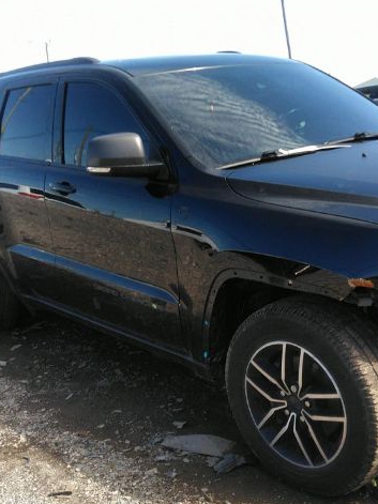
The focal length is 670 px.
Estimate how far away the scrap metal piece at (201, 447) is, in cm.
351.8
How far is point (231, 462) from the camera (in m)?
3.31
